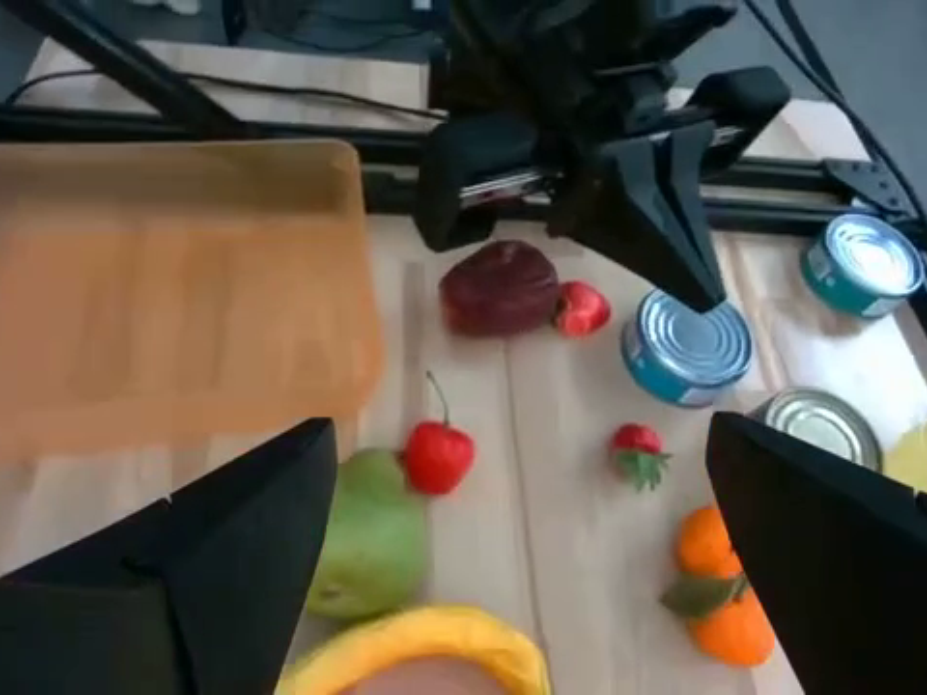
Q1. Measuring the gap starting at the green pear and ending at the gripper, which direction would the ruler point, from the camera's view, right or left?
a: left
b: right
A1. b

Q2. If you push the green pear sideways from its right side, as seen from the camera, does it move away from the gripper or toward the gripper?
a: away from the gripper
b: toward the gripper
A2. a

